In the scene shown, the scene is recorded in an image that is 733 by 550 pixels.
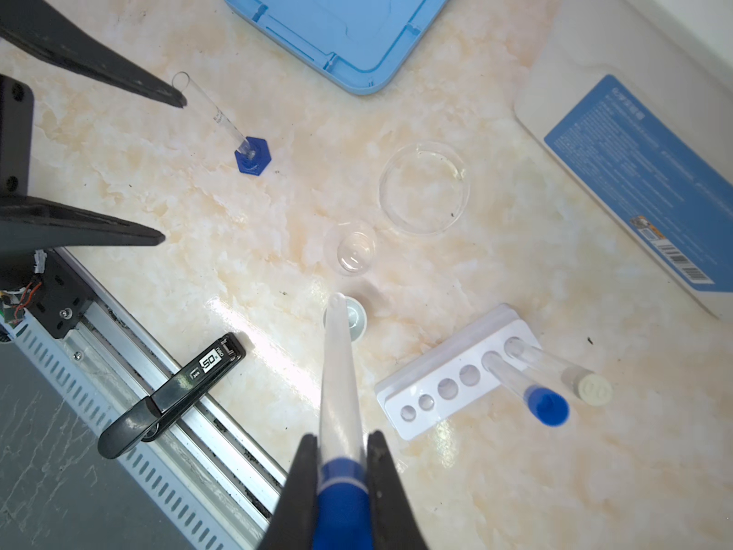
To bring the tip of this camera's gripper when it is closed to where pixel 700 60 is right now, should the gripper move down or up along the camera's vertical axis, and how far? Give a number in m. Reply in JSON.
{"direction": "up", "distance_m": 0.147}

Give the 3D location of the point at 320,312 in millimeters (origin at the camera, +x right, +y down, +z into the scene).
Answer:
(-51, 39, 335)

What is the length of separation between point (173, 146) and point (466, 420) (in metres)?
0.44

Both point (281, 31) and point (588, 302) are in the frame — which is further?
point (281, 31)

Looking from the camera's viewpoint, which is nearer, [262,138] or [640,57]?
[640,57]

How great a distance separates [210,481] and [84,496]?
0.536 feet

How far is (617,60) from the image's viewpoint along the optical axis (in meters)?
0.20

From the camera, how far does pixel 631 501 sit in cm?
30.9

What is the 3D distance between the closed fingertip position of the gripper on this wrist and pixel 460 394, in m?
0.21

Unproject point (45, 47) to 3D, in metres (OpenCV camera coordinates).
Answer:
(-0.119, -0.079, 0.104)

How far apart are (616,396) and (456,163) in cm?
26.0

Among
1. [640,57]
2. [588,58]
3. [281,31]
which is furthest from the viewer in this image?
[281,31]

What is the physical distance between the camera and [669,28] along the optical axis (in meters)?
0.16

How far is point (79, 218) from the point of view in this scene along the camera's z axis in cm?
13.5

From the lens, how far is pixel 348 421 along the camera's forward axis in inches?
3.97

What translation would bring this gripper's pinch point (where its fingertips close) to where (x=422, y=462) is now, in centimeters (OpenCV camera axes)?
(6.5, 12.9, 22.8)

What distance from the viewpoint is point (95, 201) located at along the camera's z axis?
14.05 inches

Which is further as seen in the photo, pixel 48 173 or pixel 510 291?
pixel 48 173

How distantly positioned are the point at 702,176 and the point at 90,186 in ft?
1.91

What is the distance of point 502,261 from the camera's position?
0.33m

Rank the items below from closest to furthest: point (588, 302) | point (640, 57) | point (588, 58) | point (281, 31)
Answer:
point (640, 57) < point (588, 58) < point (588, 302) < point (281, 31)

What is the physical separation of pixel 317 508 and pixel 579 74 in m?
0.29

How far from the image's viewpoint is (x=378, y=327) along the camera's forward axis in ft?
1.08

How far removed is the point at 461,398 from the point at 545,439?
11.2cm

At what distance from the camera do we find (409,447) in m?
0.32

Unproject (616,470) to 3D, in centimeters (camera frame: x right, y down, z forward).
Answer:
(23.3, 17.2, 31.1)

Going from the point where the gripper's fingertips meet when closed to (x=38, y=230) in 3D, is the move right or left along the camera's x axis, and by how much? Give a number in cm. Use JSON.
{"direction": "left", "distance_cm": 12.2}
